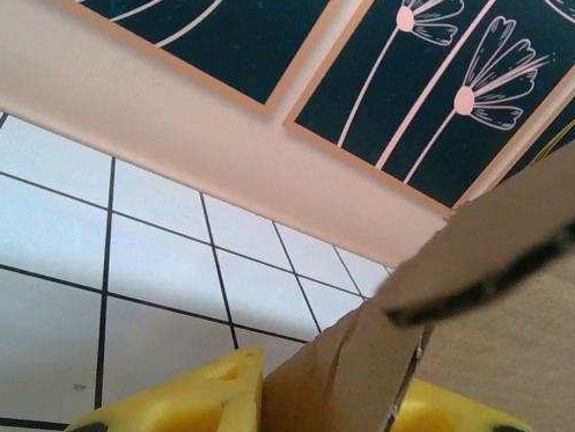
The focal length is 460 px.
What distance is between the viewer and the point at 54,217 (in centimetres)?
34.0

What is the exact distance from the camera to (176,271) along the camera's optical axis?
37.4 centimetres

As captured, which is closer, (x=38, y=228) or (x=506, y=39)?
(x=38, y=228)

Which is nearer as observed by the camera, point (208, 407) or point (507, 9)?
point (208, 407)

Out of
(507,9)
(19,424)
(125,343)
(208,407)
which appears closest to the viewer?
(208,407)

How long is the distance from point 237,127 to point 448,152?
0.303 meters

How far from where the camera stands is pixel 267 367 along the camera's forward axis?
34.4 centimetres

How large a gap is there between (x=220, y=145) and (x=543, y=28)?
1.413 ft

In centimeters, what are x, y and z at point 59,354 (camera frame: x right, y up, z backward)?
(-12.6, -7.6, -25.2)

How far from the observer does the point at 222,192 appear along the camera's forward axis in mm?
567

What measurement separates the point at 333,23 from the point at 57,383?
1.396ft

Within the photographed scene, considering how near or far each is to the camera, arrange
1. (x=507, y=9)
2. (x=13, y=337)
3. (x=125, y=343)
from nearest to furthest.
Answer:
1. (x=13, y=337)
2. (x=125, y=343)
3. (x=507, y=9)

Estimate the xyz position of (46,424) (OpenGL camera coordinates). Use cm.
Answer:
(-11.5, -9.9, -21.9)

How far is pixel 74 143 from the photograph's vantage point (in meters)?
0.443

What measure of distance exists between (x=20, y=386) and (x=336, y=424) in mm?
221

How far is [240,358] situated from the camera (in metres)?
0.087

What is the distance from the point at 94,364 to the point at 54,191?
16.5 centimetres

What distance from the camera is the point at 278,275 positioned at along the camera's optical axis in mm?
466

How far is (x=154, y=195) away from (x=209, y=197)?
0.080 m

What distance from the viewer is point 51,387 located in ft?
0.770

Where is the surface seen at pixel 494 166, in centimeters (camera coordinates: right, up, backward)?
(30.9, 7.4, -67.6)

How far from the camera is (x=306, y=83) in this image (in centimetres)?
52.2

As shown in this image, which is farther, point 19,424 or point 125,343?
point 125,343
